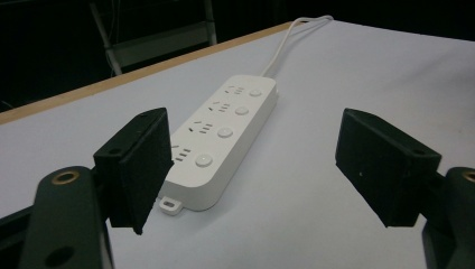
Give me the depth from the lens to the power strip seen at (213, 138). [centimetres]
Depth: 24.5 cm.

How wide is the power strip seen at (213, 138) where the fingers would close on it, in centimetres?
Somewhere near 7.4 cm.

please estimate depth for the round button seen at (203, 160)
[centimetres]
Looks like 21.7 cm.

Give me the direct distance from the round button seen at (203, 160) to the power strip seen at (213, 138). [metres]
0.034 m or so.

